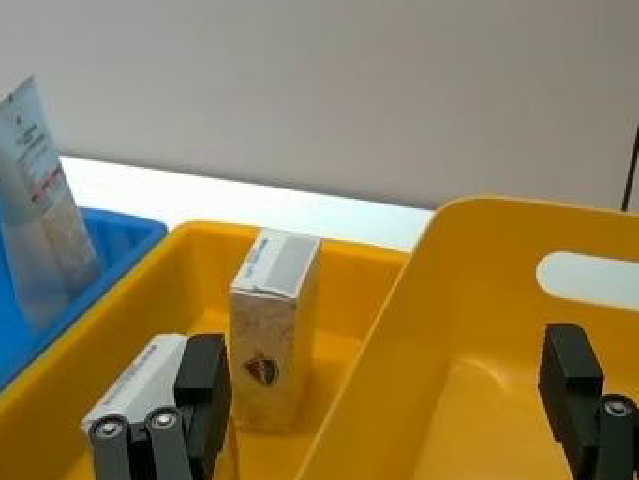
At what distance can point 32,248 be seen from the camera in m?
0.427

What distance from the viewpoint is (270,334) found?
0.382 metres

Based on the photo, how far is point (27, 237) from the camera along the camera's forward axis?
42.2cm

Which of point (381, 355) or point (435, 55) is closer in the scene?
point (381, 355)

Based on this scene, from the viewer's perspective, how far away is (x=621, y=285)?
54.2 centimetres

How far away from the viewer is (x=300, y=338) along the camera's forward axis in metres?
0.397

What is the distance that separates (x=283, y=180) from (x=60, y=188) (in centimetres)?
26.5

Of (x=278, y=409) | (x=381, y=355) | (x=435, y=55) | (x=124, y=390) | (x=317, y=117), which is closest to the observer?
(x=124, y=390)

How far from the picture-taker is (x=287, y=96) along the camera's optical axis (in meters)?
0.636

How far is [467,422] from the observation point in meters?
0.427

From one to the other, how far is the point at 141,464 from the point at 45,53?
0.623 metres

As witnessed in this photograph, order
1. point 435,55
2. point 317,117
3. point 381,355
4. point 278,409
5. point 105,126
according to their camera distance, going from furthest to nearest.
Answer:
point 105,126 → point 317,117 → point 435,55 → point 278,409 → point 381,355

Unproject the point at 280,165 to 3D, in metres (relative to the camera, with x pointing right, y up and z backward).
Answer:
(-0.035, 0.066, -0.674)

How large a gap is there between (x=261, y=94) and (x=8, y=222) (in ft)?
0.928

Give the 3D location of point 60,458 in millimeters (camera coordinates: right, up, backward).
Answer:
(-137, -116, -393)

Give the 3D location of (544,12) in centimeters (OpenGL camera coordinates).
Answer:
(16.3, 16.5, -53.1)

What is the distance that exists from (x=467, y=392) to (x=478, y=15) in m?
0.281

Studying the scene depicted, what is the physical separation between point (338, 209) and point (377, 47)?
0.466 ft

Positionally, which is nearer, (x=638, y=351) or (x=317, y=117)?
(x=638, y=351)

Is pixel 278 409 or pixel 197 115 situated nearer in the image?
pixel 278 409

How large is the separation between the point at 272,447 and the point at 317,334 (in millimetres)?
102

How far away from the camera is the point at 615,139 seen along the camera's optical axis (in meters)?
0.563

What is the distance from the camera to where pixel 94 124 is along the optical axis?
71.7 cm
